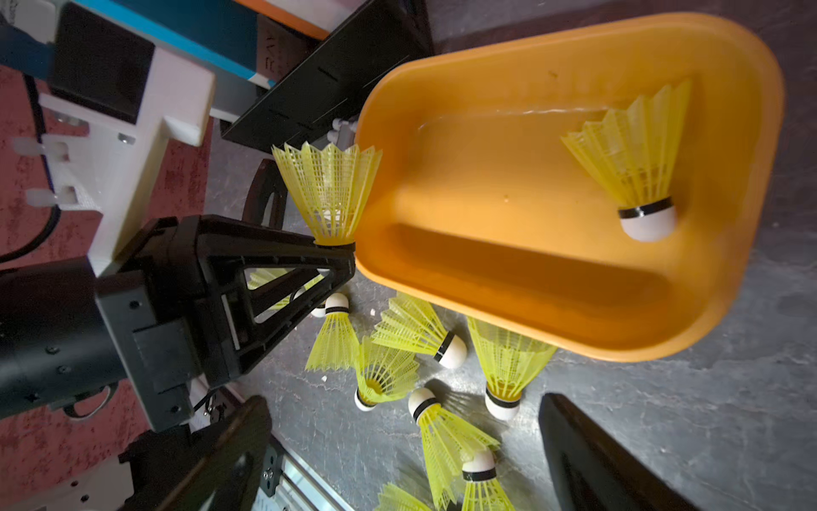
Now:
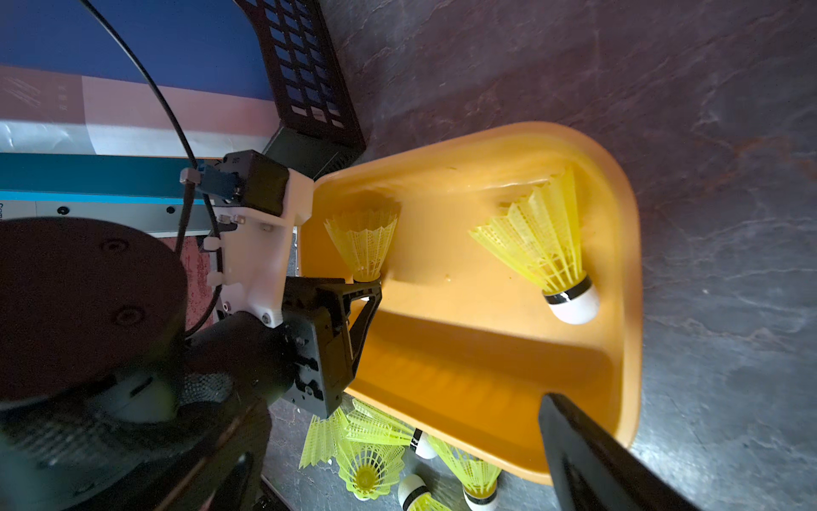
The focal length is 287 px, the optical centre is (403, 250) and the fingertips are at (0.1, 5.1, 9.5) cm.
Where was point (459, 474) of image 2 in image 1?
[492, 372]
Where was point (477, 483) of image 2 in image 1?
[511, 382]
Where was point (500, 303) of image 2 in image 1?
[560, 226]
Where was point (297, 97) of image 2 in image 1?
out of view
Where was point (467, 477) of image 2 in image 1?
[499, 375]
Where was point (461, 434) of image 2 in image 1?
[518, 319]
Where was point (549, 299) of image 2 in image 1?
[621, 214]
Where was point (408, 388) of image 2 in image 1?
[454, 291]
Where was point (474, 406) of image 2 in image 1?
[524, 309]
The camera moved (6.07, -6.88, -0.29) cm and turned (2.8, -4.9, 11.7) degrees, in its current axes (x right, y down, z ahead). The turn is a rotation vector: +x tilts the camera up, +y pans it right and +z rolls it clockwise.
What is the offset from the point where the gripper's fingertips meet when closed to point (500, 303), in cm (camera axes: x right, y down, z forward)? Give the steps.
In image 1: (560, 226)
Lens distortion: small
With the camera's turn undone = (560, 226) rotated by (-2.8, 4.9, -11.7) degrees = (585, 204)
Disparity in y = 204 - 303 = -99 px
Pixels from centre = 204 - 250 = -46 px
Depth = (focal length * move down - pixels from centre * move ahead) / disparity = (287 * (-6.88) - (-46) * (-0.29)) / (-99) = (-1974.56 - 13.34) / (-99) = -1987.9 / (-99) = 20.1 cm
Right of the camera ~ 6.8 cm
Down from the camera ~ 3.5 cm
Offset = (right, down, depth) - fingertips = (6.8, 3.5, 20.1) - (0.1, 5.1, 9.5) = (6.7, -1.6, 10.6) cm
Between the fingers? no
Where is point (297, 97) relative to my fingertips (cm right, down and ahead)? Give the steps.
In image 1: out of view, so can't triangulate
Depth ~ 25.4 cm
Right of the camera ~ -9.4 cm
Down from the camera ~ -12.6 cm
Offset = (right, down, depth) - fingertips = (-9.4, -12.6, 25.4) - (0.1, 5.1, 9.5) = (-9.5, -17.7, 15.9) cm
Between the fingers? no
